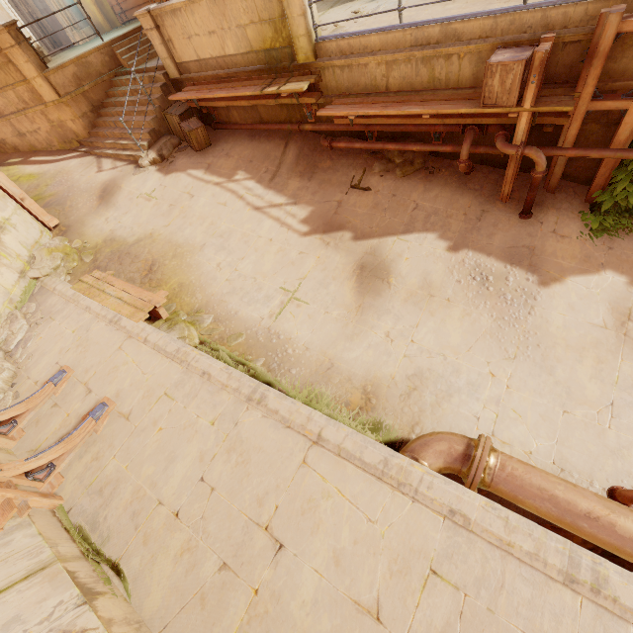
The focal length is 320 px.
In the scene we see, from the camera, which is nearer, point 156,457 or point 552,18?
point 156,457

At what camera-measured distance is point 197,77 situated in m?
8.92

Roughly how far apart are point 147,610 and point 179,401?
235 centimetres

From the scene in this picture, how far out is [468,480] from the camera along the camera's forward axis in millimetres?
3898

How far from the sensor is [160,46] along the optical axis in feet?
28.7

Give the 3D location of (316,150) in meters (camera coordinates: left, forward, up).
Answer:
(0.01, 8.34, 4.37)

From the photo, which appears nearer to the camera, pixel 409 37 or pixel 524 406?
pixel 524 406

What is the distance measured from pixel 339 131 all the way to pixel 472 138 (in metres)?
3.31

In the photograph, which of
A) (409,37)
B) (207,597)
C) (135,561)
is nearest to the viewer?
(207,597)

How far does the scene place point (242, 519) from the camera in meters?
3.63

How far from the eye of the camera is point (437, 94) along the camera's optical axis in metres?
6.20

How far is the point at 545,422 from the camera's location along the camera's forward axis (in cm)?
484

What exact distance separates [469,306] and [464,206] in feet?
7.90

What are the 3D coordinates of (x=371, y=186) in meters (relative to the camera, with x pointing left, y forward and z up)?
(-1.32, 7.62, 3.13)

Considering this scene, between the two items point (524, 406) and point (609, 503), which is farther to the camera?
point (524, 406)

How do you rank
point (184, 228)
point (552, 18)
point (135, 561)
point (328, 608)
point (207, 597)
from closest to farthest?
1. point (328, 608)
2. point (207, 597)
3. point (135, 561)
4. point (552, 18)
5. point (184, 228)

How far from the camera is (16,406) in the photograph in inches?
204

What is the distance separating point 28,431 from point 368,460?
5.55m

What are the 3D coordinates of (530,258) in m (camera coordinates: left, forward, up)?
(-4.10, 6.06, 1.11)

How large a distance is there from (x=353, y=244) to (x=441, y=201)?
216 cm

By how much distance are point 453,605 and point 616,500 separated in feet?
8.69

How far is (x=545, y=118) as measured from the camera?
18.0 ft

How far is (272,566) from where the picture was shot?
3303mm
